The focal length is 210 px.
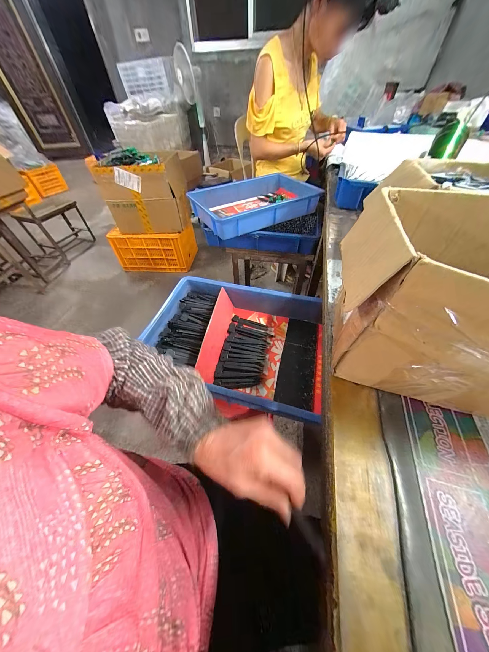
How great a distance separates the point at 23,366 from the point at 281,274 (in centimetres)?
138.5

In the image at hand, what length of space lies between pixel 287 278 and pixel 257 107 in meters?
0.838

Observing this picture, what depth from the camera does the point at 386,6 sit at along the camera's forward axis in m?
0.654

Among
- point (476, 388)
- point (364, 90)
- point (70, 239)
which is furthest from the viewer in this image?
point (70, 239)

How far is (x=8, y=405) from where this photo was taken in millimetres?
144

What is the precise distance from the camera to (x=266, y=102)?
782mm

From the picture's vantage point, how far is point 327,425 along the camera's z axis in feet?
0.820

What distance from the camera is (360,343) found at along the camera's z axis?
22.0cm

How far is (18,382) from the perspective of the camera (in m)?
0.168

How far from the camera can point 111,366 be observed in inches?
11.15

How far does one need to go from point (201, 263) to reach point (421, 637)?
1.755m

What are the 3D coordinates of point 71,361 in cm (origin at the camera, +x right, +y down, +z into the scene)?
(-17.9, 3.6, 21.8)

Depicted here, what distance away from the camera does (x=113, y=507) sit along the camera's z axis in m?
0.182

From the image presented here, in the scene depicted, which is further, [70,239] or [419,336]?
[70,239]

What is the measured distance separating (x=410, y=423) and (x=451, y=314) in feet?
0.516

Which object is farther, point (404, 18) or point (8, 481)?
point (404, 18)

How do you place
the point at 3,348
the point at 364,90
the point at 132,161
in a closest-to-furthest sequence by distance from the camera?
1. the point at 3,348
2. the point at 132,161
3. the point at 364,90

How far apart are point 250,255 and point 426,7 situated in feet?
6.579

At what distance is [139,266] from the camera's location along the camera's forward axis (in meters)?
1.591

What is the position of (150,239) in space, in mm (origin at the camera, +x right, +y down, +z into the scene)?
(-644, -593, 1437)

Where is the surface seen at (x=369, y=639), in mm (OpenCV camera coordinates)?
(90, 225, 151)

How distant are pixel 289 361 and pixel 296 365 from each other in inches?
0.74

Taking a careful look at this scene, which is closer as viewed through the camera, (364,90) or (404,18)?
(404,18)
